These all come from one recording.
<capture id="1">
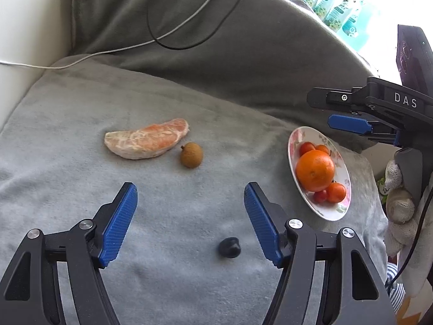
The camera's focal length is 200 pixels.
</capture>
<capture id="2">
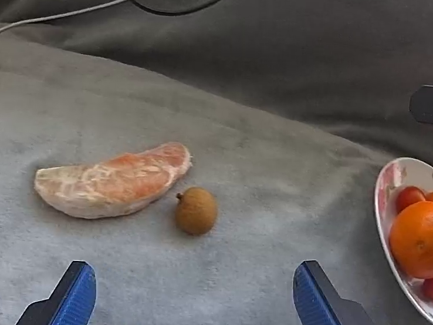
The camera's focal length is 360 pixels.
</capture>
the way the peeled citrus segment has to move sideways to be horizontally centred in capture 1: right.
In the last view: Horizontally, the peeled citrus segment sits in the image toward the left.
